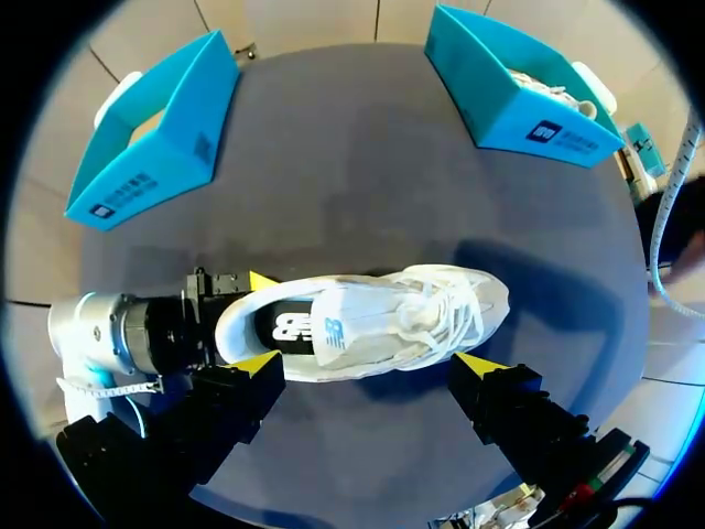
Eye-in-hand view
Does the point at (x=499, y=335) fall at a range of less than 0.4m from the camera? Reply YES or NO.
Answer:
YES
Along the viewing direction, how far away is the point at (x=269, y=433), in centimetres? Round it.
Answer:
The depth is 24cm.
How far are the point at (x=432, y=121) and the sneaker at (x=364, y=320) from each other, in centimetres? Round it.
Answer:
It's about 32cm.
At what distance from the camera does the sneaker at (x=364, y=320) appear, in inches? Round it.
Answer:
The sneaker at (x=364, y=320) sits about 7in away.
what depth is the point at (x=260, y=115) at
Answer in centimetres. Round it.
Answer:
29cm or so.
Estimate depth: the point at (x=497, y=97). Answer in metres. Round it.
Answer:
The camera is 0.20m from the point at (x=497, y=97).
